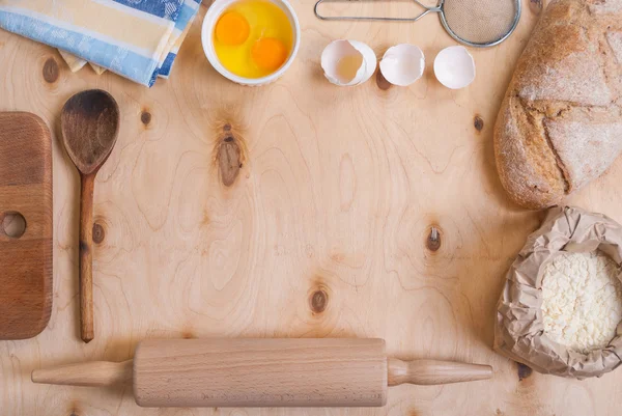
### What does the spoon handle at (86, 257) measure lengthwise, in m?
approx. 0.147 meters

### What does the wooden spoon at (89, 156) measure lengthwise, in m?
approx. 0.224 meters

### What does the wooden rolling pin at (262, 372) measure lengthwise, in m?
approx. 0.388 meters

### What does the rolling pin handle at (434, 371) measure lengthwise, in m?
approx. 0.089 meters

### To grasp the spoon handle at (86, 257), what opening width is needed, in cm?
approx. 1.1 centimeters

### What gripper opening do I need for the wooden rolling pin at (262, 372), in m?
approx. 0.053 meters

